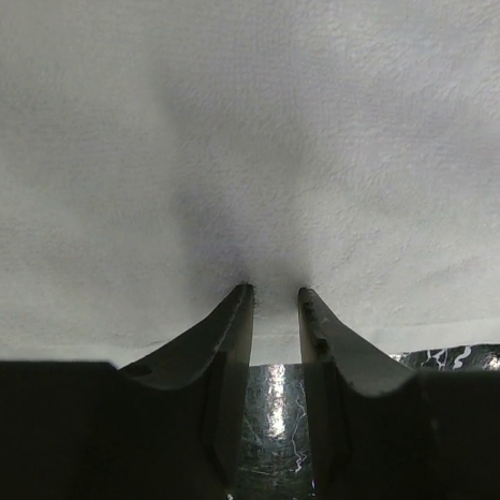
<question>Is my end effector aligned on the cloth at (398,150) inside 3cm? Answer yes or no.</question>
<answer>No.</answer>
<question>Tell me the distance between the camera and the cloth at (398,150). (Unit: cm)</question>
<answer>13.3cm.</answer>
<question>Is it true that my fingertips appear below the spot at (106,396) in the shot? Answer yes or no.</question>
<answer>No.</answer>
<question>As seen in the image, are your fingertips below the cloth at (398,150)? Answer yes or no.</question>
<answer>Yes.</answer>
